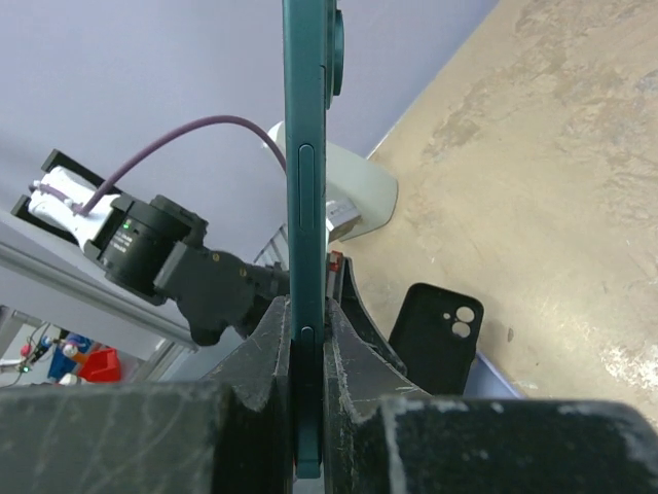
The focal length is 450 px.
Operator: Please tell me the depth of the spot at x=587, y=416 as seen from the camera. Measure in centimeters.
Robot: 3.3 cm
Operator: Please tell me the depth of the spot at x=624, y=238 as seen from the camera. Measure in centimeters.
Robot: 40.1 cm
Operator: distance from the spot at x=193, y=155 to the spot at x=577, y=75 (centimeters)?
Robot: 56.8 cm
Operator: From the camera, how far is the spot at x=577, y=75 (centimeters)?
Robot: 53.5 cm
Operator: Is the spot at x=159, y=95 in excess of 50 cm from the lens? Write 1 for yes and 0 for no.
Robot: 1
Operator: Is the spot at x=9, y=225 more distant from the camera than 100 cm? Write 1 for yes and 0 for no.
Robot: 0
